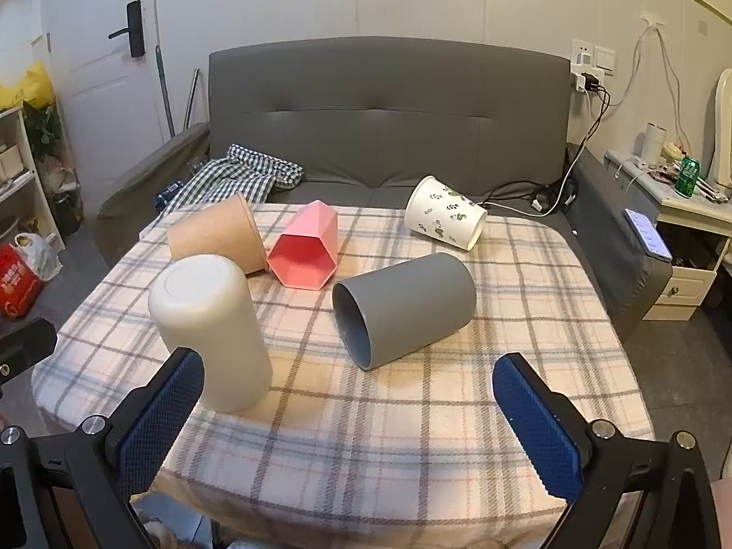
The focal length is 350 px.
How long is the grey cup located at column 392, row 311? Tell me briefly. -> Approximately 117 millimeters.
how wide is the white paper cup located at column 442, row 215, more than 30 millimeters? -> yes
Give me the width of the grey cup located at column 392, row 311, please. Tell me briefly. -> I'd say 66 millimeters.
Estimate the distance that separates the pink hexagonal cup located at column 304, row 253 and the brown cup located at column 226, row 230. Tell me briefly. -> They're about 80 millimeters apart.
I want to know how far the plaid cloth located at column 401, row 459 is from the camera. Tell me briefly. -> It's 198 millimeters away.
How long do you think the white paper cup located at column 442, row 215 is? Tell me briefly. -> close to 89 millimeters
